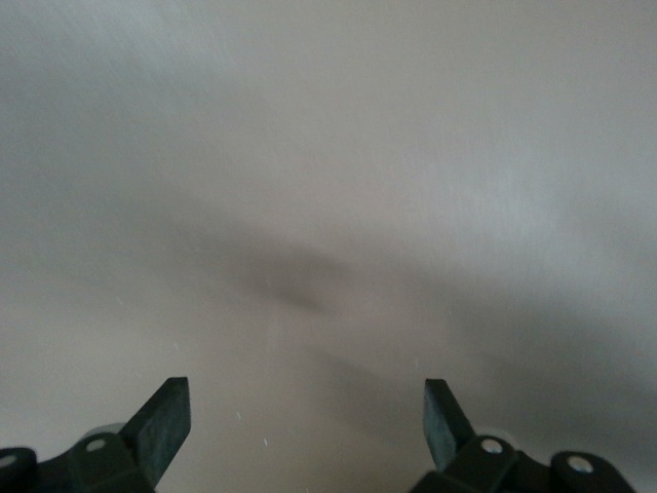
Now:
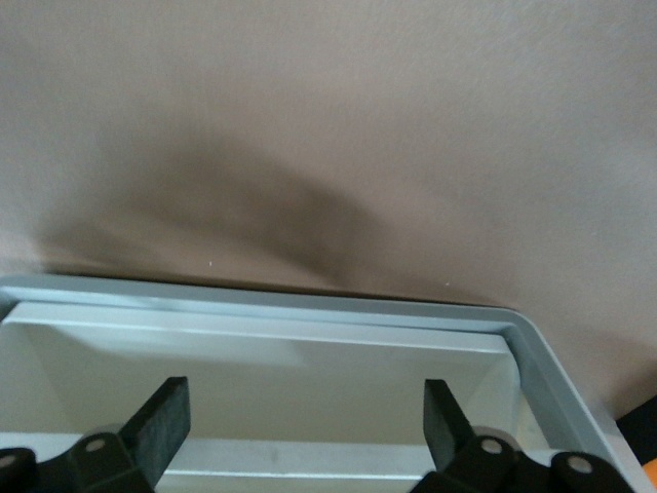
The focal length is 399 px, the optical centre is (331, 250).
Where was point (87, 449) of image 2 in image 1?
on the gripper
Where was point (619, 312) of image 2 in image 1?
out of view
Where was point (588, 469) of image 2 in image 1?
on the gripper
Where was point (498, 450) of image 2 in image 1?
on the gripper
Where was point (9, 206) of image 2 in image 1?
out of view
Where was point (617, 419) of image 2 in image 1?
out of view
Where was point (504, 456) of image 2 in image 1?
on the gripper
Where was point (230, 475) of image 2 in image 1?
out of view
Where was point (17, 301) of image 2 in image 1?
out of view
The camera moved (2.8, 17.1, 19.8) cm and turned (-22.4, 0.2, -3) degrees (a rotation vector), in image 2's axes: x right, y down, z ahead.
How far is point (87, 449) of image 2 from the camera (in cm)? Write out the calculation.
Match in image 1: it moves with the camera, so can't triangulate
Depth ≈ 10.3 cm
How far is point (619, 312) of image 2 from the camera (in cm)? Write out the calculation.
Match in image 1: out of view, so can't triangulate
Depth ≈ 22.5 cm
